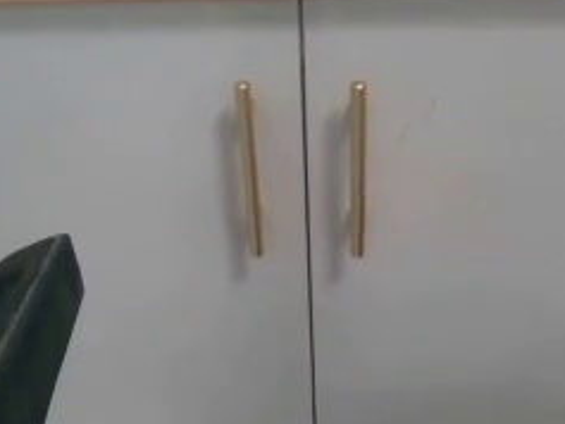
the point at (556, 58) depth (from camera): 54.7 cm
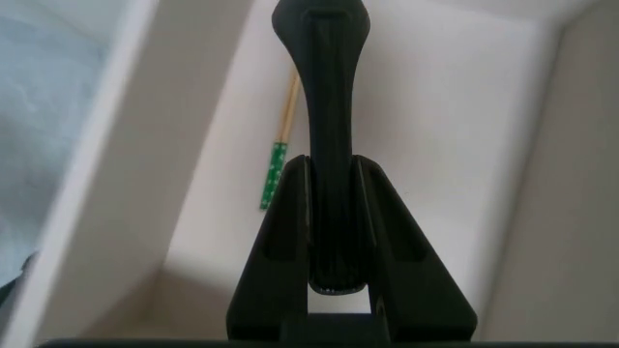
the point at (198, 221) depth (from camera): 35.3 cm
